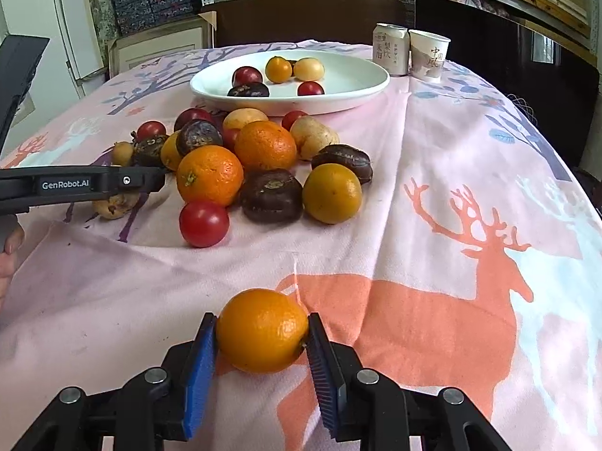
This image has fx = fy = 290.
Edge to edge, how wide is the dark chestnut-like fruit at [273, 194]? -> 4.0 centimetres
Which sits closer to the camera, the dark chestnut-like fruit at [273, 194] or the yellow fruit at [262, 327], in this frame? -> the yellow fruit
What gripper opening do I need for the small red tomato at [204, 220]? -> 3.0 centimetres
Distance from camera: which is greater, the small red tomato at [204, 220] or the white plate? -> the white plate
